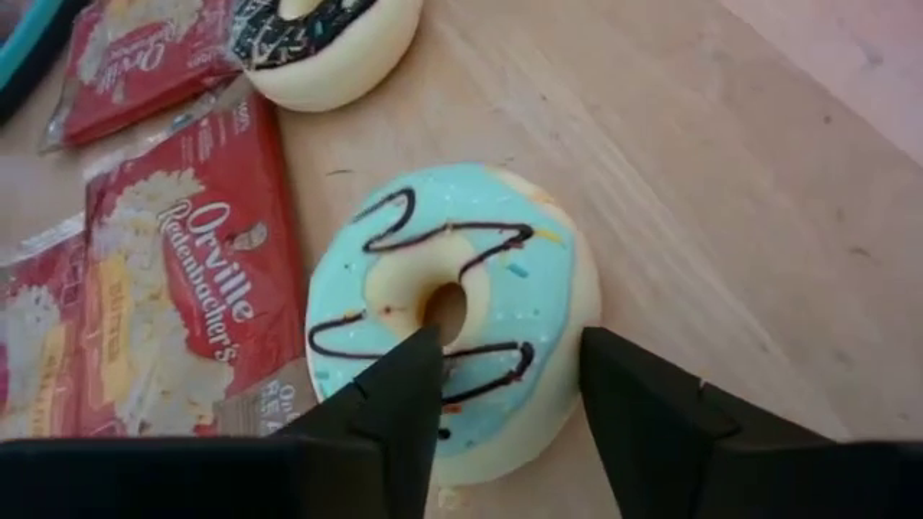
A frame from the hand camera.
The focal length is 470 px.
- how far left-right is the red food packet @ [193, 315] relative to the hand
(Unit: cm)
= 10.7 left
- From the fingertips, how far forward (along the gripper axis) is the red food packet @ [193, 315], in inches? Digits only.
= 2.1
